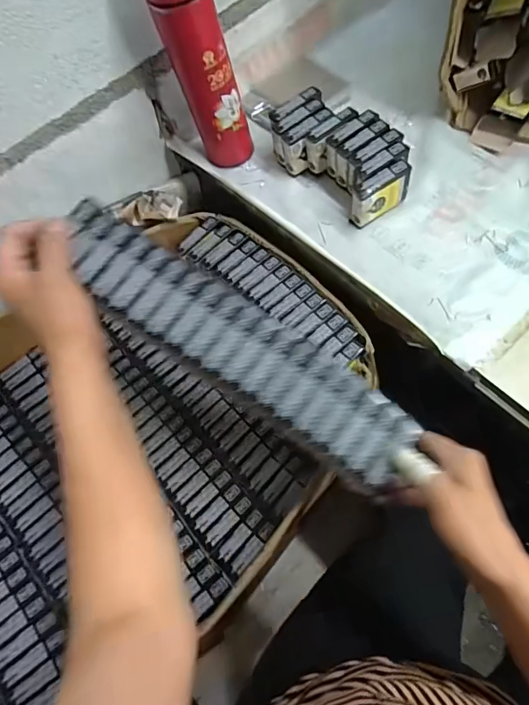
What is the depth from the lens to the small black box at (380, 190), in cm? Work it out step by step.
Edge pixels: (350, 212), (411, 172)
Physical size parallel to the image plane: about 8.6 cm
Apparent size = sqrt((411 - 350)^2 + (212 - 172)^2) = 73 px
Focal length: about 440 px
Distance = focal length * physical size / apparent size = 440 * 8.6 / 73 = 51.8 cm
